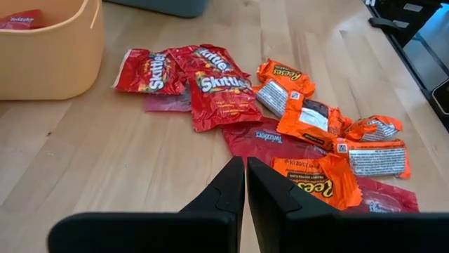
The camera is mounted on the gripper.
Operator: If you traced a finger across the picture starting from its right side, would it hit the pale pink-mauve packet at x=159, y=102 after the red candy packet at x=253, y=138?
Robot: yes
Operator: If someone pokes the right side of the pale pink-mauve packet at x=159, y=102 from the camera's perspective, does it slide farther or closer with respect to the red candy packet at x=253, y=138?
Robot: farther
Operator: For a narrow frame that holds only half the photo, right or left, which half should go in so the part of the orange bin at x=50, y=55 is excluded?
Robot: right
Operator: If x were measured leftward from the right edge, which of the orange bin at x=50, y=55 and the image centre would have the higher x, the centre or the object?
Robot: the object
